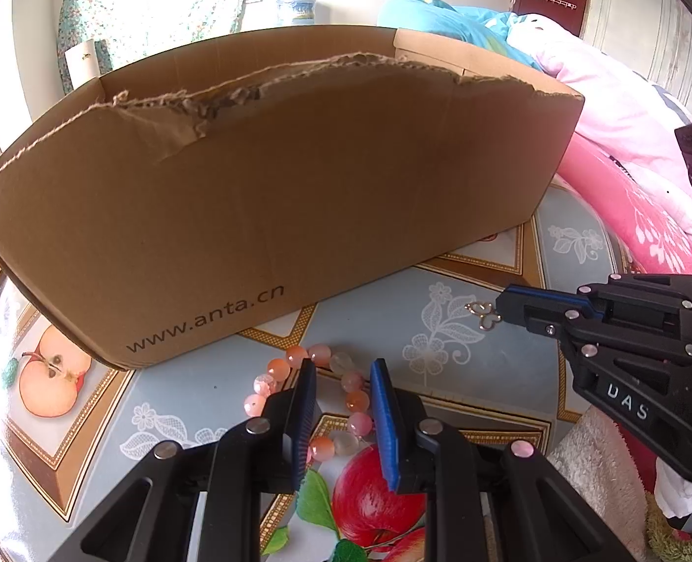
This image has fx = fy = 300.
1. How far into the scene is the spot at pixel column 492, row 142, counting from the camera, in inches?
4.5 in.
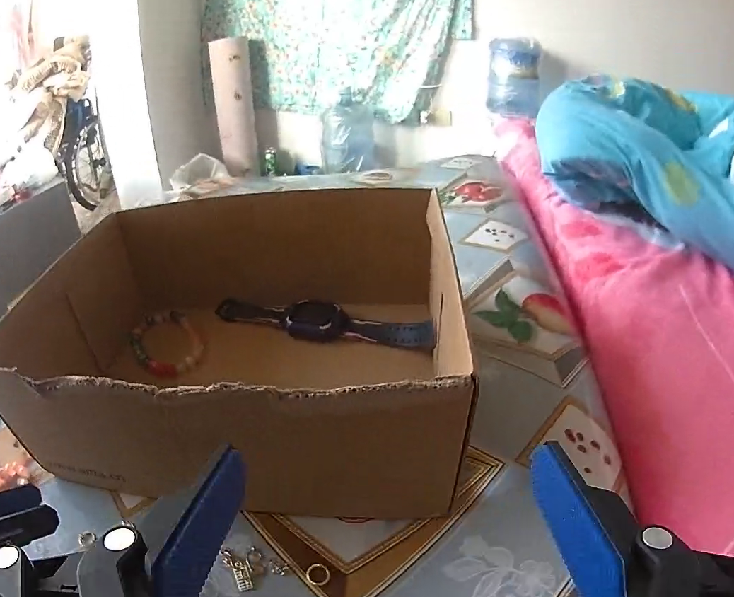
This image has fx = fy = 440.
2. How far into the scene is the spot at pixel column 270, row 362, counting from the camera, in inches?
13.3 in.
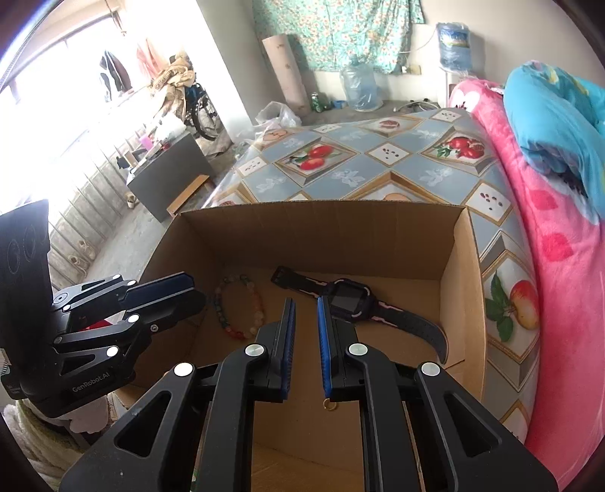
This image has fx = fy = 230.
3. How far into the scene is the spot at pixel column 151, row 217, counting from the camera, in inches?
58.7 in.
